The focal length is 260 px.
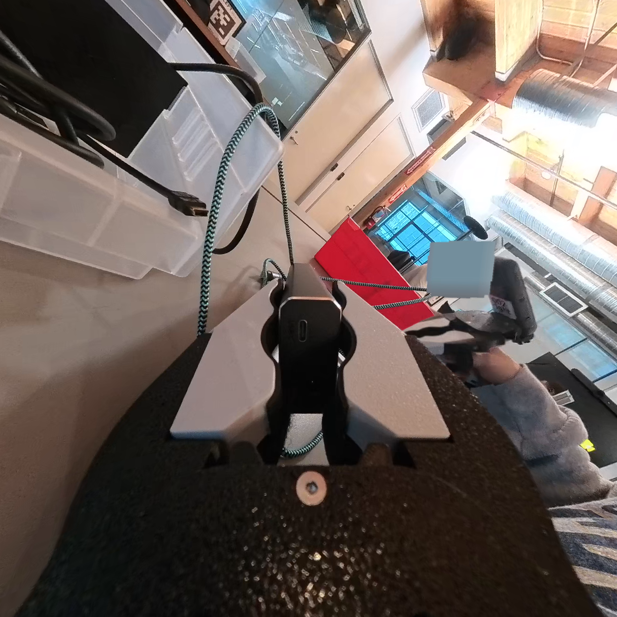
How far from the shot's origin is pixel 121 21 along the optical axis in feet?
0.496

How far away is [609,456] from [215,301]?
616.5cm

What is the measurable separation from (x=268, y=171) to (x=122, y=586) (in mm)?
130

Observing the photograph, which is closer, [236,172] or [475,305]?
[236,172]

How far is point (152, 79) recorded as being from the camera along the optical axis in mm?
175

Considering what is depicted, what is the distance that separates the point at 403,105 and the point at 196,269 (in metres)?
5.326

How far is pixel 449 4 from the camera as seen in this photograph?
3274 millimetres

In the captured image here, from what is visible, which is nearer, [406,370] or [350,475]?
[350,475]

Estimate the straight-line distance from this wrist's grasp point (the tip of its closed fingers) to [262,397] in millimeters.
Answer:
91

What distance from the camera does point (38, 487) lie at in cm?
6.9

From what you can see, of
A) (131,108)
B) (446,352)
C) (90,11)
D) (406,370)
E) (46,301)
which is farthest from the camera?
(446,352)

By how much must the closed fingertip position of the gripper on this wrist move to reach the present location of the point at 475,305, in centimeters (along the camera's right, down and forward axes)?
(279.3, -3.6, 417.0)

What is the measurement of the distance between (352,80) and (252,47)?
4.710 ft

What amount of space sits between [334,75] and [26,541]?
4636mm

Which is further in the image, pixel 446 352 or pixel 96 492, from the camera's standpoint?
pixel 446 352

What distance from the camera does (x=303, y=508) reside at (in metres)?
0.047

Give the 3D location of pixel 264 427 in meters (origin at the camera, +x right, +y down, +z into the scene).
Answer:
(-0.012, 0.033, 0.072)

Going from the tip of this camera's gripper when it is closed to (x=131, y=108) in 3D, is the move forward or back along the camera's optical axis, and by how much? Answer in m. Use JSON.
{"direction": "forward", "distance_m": 0.030}

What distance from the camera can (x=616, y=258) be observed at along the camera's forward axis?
3.390m

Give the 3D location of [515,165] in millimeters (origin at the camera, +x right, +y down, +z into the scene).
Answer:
(3421, -2361, 4269)

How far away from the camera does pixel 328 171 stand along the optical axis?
4431 mm

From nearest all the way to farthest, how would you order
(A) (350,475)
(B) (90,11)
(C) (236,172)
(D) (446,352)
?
1. (A) (350,475)
2. (C) (236,172)
3. (B) (90,11)
4. (D) (446,352)

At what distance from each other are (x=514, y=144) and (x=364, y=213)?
8.180ft

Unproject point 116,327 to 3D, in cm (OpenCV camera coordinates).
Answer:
(-8.5, 0.8, 11.5)

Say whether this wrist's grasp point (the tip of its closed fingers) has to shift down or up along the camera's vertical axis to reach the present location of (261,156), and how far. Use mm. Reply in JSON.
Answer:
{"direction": "up", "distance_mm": 54}

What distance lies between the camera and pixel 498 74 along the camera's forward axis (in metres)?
3.008

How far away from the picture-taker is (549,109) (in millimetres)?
2242
